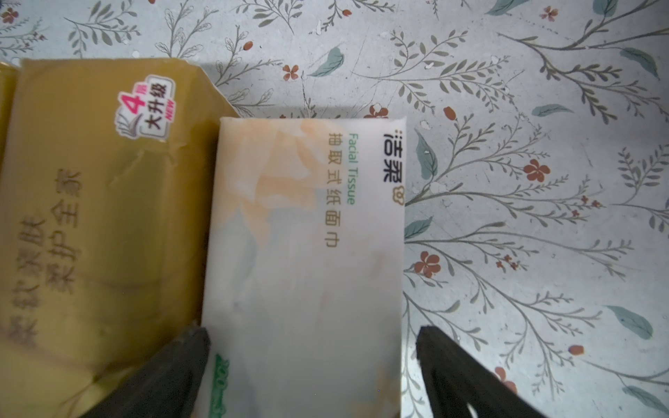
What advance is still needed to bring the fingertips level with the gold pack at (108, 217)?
1.1 centimetres.
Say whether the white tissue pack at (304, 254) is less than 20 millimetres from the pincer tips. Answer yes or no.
No.
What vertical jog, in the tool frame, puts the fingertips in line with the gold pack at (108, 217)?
4.7 centimetres up.
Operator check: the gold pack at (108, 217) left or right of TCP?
Left.
